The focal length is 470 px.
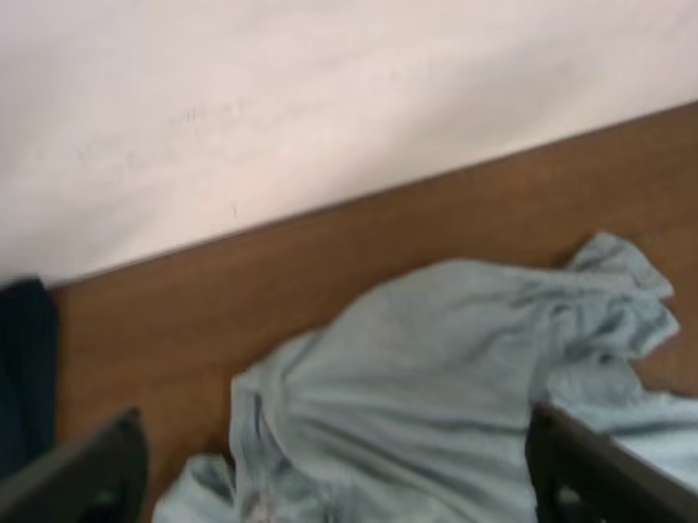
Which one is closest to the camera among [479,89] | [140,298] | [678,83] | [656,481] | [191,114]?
[656,481]

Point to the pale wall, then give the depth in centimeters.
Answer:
[309,100], 31.5 centimeters

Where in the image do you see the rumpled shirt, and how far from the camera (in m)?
[457, 379], 0.357 m

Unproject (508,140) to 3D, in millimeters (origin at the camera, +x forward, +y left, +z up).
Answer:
(430, -144, 110)

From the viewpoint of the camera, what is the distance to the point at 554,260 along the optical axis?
400 millimetres

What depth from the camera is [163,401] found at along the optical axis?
14.08 inches

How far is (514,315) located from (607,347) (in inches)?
2.83

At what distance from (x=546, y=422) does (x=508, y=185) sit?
0.37 m

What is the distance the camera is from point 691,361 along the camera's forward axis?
1.198 feet

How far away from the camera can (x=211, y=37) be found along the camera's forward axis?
0.25 metres

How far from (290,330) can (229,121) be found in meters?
0.17

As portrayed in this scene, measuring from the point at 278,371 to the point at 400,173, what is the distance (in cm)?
20.2

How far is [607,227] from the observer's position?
0.41m

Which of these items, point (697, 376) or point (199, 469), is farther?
point (697, 376)

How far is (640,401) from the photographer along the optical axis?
0.35 m

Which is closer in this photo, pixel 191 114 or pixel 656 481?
pixel 656 481

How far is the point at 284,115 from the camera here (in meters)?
0.32

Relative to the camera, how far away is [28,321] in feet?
1.20

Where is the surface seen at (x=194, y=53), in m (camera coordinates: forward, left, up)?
(0.257, 0.085, 0.115)
